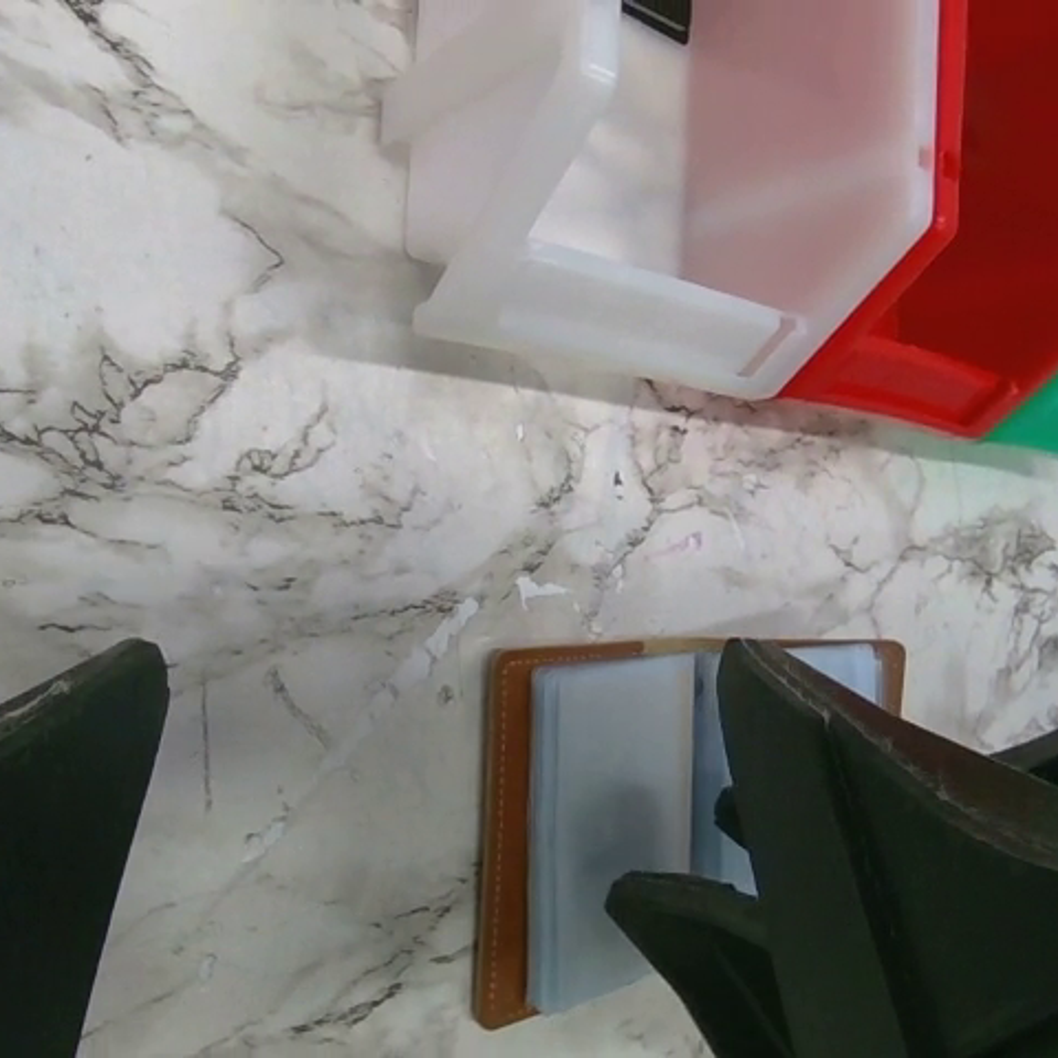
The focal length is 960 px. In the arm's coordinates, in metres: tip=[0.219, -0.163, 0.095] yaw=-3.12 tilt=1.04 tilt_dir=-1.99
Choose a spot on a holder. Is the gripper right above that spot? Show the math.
Holder: at (609, 805)
Spot straight below the gripper: (238, 629)
Offset right in the image: about 0.105 m
Offset up in the image: about -0.054 m
Image right, in the arm's axes = (cos(yaw), sin(yaw)) = (cos(-3.12), sin(-3.12)) = (-1.000, -0.022)
Image up, in the arm's axes = (-sin(yaw), cos(yaw)) = (0.022, -1.000)
Move = offset right * image right + offset up * image up = 0.105 * (-1.000, -0.022) + (-0.054) * (0.022, -1.000) = (-0.106, 0.052) m
Goal = tip + move = (0.219, -0.163) + (-0.106, 0.052) = (0.113, -0.111) m
Length of the move = sqrt((-0.106)^2 + 0.052^2) = 0.118 m
Lined up (within 0.02 m)? 0.118 >= 0.02, so no
